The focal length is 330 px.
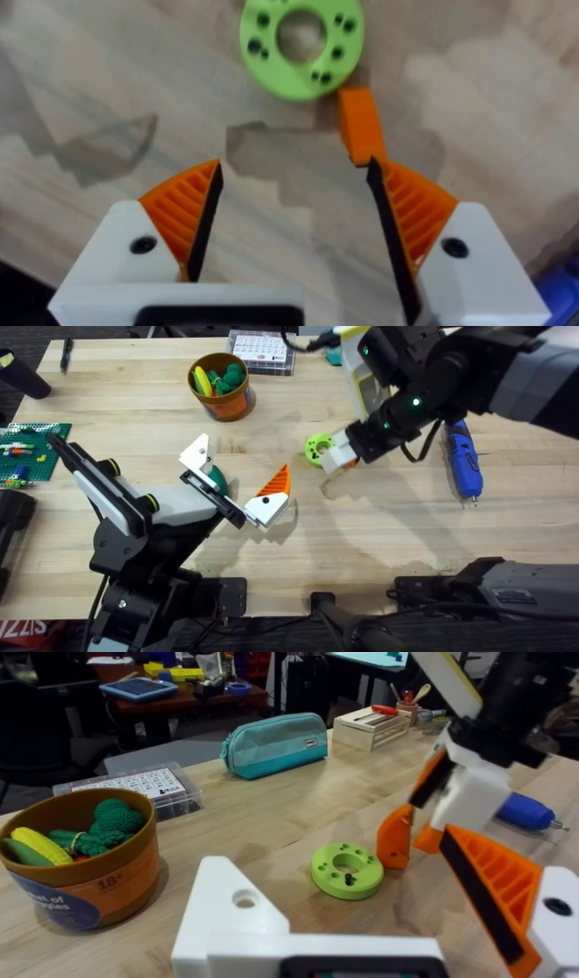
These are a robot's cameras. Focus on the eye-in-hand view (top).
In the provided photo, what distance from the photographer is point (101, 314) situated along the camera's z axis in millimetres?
120

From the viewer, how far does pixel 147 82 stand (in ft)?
0.90

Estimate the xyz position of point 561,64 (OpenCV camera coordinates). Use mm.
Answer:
(200, -70, 247)

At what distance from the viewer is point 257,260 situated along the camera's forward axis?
1.087 feet

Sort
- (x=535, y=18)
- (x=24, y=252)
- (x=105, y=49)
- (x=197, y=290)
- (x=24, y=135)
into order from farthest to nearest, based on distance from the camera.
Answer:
(x=24, y=252), (x=24, y=135), (x=105, y=49), (x=535, y=18), (x=197, y=290)

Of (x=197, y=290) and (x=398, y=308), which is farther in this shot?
(x=398, y=308)

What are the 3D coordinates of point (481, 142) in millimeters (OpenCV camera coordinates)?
(155, -13, 272)

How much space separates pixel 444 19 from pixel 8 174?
410 millimetres

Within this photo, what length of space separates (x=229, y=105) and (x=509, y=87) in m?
0.22

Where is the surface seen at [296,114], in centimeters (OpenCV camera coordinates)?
(0.2, -3.6, 27.5)

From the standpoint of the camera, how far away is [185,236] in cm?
16.5

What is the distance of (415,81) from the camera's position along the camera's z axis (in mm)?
259

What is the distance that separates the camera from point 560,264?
0.998ft

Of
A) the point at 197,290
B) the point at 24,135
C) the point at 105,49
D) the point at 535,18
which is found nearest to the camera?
the point at 197,290

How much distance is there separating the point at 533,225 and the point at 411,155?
0.13 metres

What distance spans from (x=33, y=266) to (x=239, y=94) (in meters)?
0.30

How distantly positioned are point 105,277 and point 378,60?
22.4 cm

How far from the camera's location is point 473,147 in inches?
10.80

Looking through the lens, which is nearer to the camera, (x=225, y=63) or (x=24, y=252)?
(x=225, y=63)

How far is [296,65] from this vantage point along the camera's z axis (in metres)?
0.24

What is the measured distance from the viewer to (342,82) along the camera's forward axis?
0.26m

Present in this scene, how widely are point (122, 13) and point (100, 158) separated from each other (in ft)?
0.43

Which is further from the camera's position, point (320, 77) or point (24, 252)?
point (24, 252)
